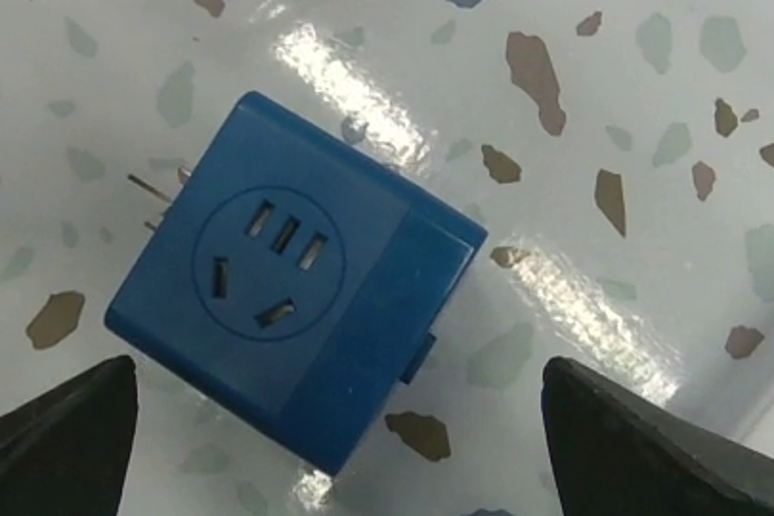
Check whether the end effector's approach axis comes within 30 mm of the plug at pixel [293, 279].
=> Yes
